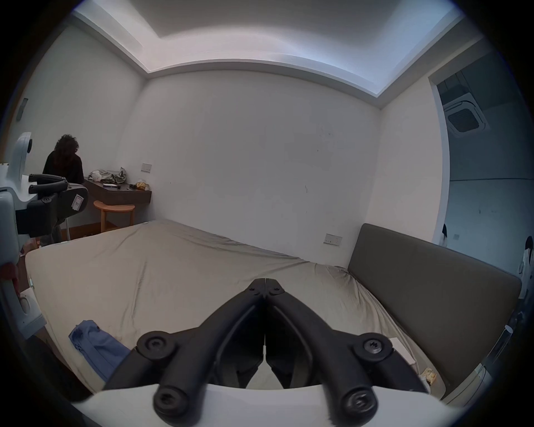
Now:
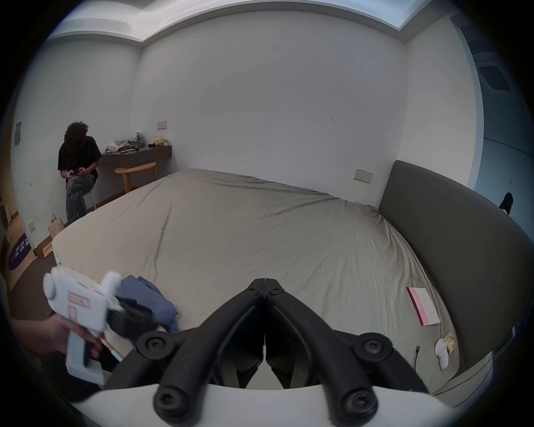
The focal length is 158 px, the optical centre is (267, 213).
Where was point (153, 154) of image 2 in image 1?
[133, 196]
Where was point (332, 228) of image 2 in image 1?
[302, 293]
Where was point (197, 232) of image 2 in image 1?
[173, 293]
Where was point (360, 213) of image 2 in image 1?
[330, 275]
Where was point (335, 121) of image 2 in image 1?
[308, 189]
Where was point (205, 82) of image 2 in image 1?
[194, 135]
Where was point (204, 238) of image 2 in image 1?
[181, 300]
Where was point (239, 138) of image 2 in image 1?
[218, 198]
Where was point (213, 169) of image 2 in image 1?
[188, 224]
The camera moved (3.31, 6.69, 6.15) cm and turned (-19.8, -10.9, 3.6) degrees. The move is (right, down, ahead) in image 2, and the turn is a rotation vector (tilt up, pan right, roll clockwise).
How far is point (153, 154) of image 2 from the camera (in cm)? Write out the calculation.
Same point in image 1: (133, 196)
Lens distortion: too large to triangulate
Depth by eye ≈ 125.8 cm
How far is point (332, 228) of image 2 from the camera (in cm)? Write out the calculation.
Same point in image 1: (302, 293)
Lens distortion: too large to triangulate
Depth by eye ≈ 83.6 cm
